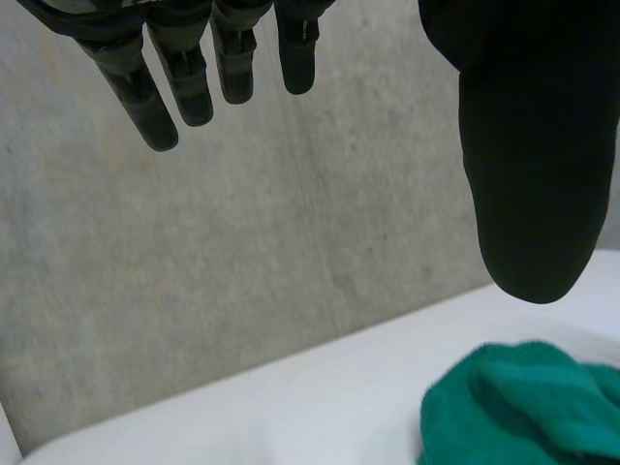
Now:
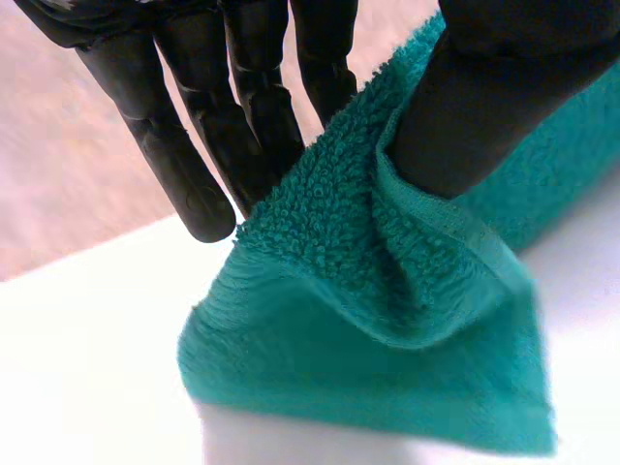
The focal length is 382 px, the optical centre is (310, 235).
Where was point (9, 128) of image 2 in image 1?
[105, 295]
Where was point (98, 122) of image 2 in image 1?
[179, 291]
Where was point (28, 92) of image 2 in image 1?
[128, 266]
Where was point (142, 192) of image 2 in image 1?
[206, 352]
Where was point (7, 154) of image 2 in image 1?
[98, 316]
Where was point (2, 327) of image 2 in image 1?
out of view
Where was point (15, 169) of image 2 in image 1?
[102, 329]
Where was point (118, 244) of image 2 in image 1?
[179, 404]
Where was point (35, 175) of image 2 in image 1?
[117, 335]
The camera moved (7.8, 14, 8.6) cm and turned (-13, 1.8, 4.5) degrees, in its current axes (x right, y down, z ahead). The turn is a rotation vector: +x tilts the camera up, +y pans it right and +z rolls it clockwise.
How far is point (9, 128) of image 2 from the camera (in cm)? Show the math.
In image 1: (105, 295)
Lens distortion: small
Corrected for the turn = (105, 295) rotated by (13, -1.8, -4.5) degrees = (94, 225)
Disparity in y = 225 - 128 = 97 px
Pixels from centre = 225 - 235 = -10 px
Depth = (focal length * move down - pixels from centre * move ahead) / disparity = (382 * 14 - (-10) * 8.6) / 97 = (5348 - (-86)) / 97 = 5434 / 97 = 56.0 cm
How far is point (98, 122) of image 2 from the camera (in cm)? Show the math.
In image 1: (179, 291)
Lens distortion: small
Corrected for the turn = (179, 291) rotated by (13, -1.8, -4.5) degrees = (168, 215)
Disparity in y = 215 - 122 = 93 px
Pixels from centre = 215 - 235 = -20 px
Depth = (focal length * move down - pixels from centre * move ahead) / disparity = (382 * 14 - (-20) * 8.6) / 93 = (5348 - (-172)) / 93 = 5520 / 93 = 59.4 cm
